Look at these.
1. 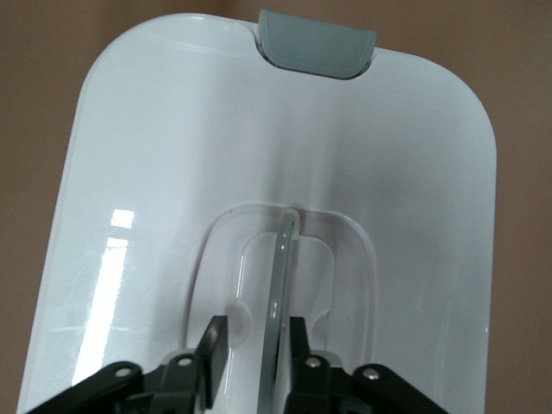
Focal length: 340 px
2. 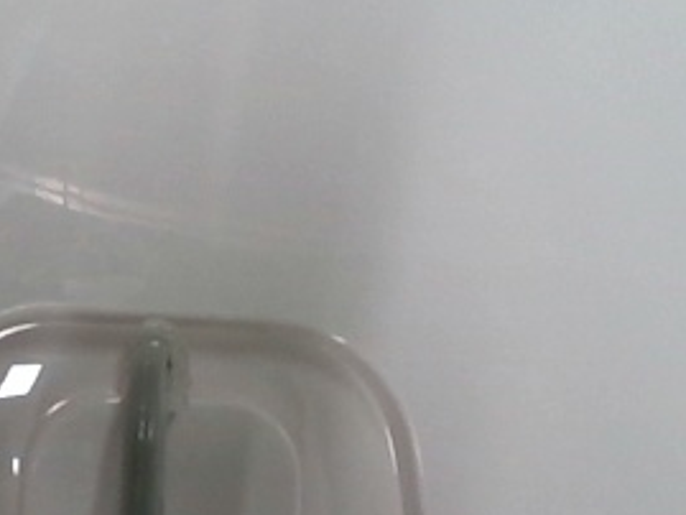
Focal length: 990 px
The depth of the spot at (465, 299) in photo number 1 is 21.0cm.
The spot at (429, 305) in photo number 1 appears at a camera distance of 20.7cm.
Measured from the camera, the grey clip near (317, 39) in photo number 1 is 22.8cm away.
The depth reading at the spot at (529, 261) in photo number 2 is 20.1cm.
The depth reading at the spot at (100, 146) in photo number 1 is 19.7cm.
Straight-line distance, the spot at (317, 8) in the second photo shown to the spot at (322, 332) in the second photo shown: 6.2cm.
